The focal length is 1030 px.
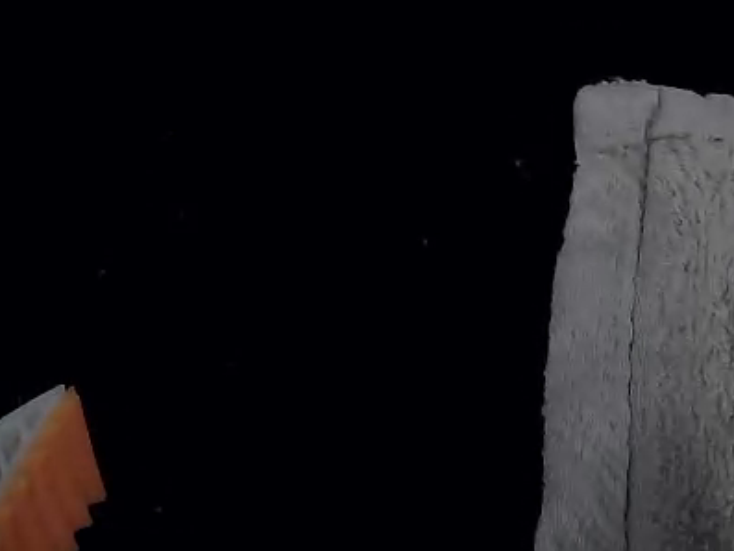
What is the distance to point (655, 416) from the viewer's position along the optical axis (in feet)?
0.457

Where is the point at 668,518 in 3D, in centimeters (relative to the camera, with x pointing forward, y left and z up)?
(13.4, -4.1, -3.4)

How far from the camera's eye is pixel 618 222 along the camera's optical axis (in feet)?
0.501

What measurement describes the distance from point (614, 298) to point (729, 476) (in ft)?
0.104

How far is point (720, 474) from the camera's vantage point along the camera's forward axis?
0.444ft

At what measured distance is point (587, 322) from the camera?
148mm

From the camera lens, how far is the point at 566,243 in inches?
6.03

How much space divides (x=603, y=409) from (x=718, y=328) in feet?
0.070

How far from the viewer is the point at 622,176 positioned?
0.511ft

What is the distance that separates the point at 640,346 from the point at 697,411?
0.51 inches

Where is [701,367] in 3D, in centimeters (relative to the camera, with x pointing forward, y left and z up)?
(14.2, -4.8, -1.4)

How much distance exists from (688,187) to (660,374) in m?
0.031

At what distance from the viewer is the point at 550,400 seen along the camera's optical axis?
145 mm

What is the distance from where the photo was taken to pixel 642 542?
0.437 ft

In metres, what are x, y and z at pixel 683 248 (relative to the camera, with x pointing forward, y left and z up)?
(0.149, -0.048, 0.004)

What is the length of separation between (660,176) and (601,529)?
0.185 feet

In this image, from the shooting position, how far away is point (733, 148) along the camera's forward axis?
6.08 inches
